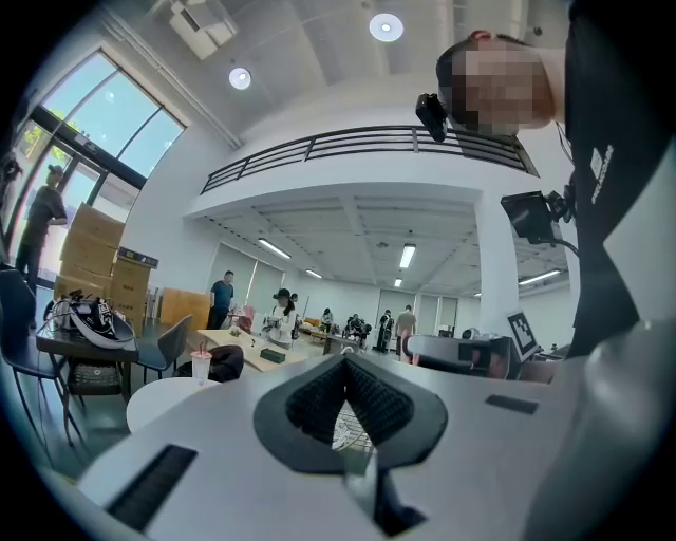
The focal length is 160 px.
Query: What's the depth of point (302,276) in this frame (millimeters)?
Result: 5618 millimeters
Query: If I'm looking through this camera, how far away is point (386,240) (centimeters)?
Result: 302.2 centimeters
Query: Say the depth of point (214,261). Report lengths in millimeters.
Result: 3673 millimeters
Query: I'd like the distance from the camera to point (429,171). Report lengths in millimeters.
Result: 1301 millimeters
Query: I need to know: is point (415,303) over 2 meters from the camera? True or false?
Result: True
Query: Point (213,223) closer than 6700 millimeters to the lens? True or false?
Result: True
